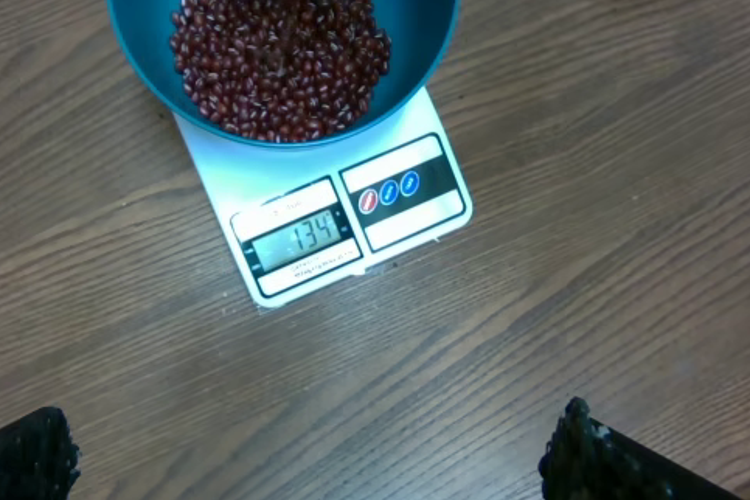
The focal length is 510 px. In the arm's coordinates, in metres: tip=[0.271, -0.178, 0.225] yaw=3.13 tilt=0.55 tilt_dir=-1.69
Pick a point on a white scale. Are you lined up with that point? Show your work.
White scale: pixel (350, 238)
Spot straight below the gripper: (293, 343)
Gap right in the image: about 0.034 m
Gap up in the image: about 0.066 m
Image right, in the arm's axes = (cos(yaw), sin(yaw)) = (cos(3.13), sin(3.13)) = (-1.000, 0.012)
Image up, in the arm's axes = (-sin(yaw), cos(yaw)) = (-0.012, -1.000)
Move = gap right * image right + gap up * image up = 0.034 * (-1.000, 0.012) + 0.066 * (-0.012, -1.000) = (-0.035, -0.066) m
Target = tip + move = (0.271, -0.178) + (-0.035, -0.066) = (0.236, -0.244) m
Length of the move = sqrt((-0.035)^2 + (-0.066)^2) = 0.075 m
Lined up (within 0.02 m)? 0.075 >= 0.02, so no
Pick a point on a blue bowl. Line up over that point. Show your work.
Blue bowl: pixel (432, 41)
Spot straight below the gripper: (293, 343)
Gap right in the image: about 0.068 m
Gap up in the image: about 0.162 m
Image right, in the arm's axes = (cos(yaw), sin(yaw)) = (cos(3.13), sin(3.13)) = (-1.000, 0.012)
Image up, in the arm's axes = (-sin(yaw), cos(yaw)) = (-0.012, -1.000)
Move = gap right * image right + gap up * image up = 0.068 * (-1.000, 0.012) + 0.162 * (-0.012, -1.000) = (-0.070, -0.161) m
Target = tip + move = (0.271, -0.178) + (-0.070, -0.161) = (0.201, -0.339) m
Length of the move = sqrt((-0.070)^2 + (-0.161)^2) = 0.176 m
Lined up before moving (within 0.02 m)? 0.176 >= 0.02, so no
